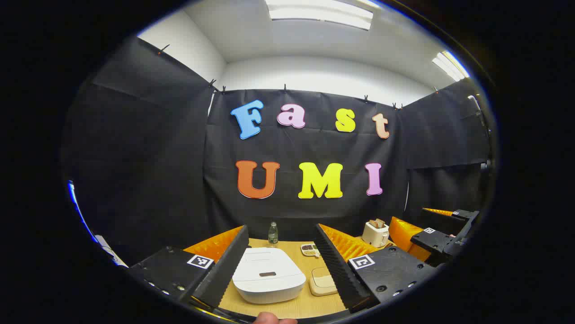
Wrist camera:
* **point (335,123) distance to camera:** 1.024 metres.
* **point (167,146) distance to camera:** 0.612 metres.
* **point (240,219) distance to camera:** 0.916 metres.
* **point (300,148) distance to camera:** 1.006 metres.
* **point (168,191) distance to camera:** 0.607 metres.
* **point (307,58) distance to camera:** 1.566 metres.
